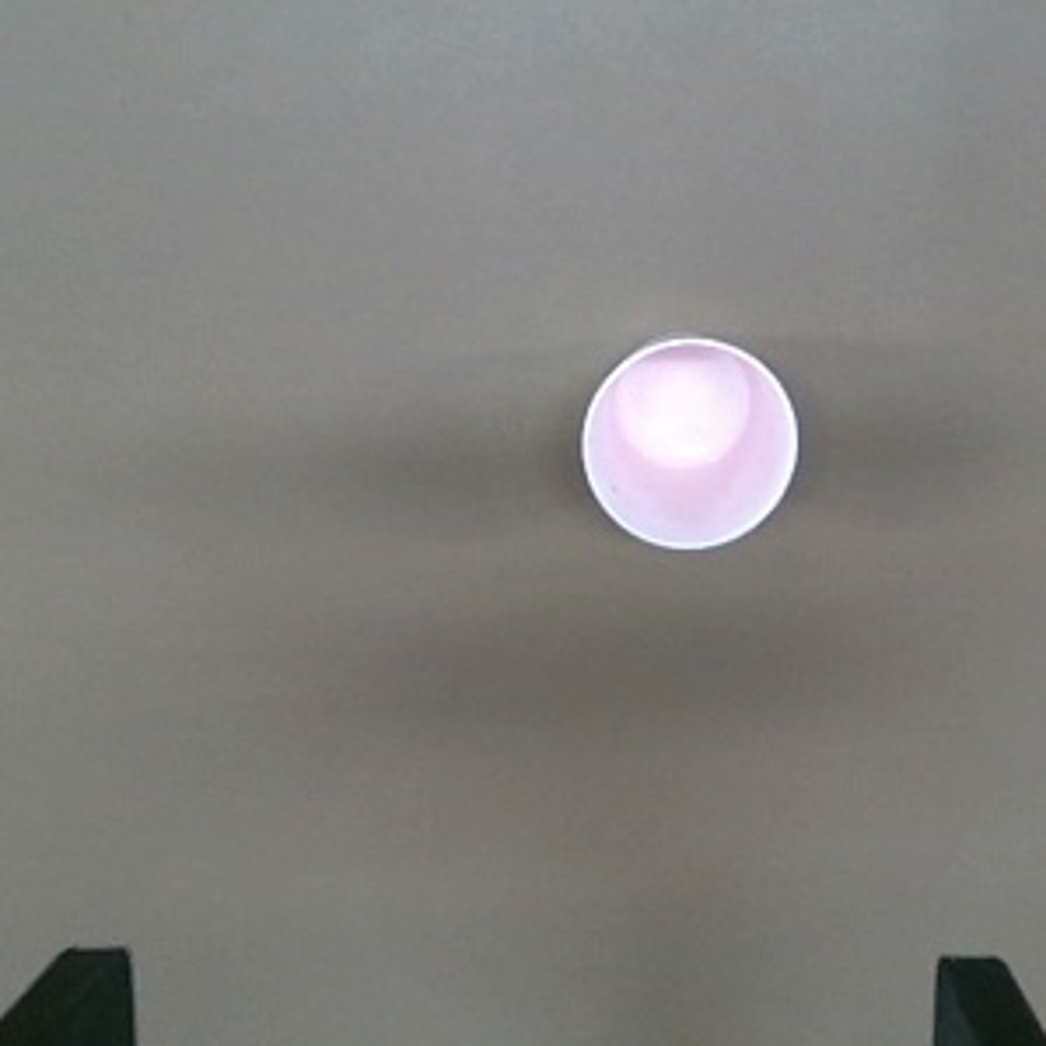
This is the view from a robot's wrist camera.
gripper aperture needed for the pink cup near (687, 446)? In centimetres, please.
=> Approx. 8.8 cm.
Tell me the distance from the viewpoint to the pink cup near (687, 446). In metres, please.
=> Approx. 0.562 m.
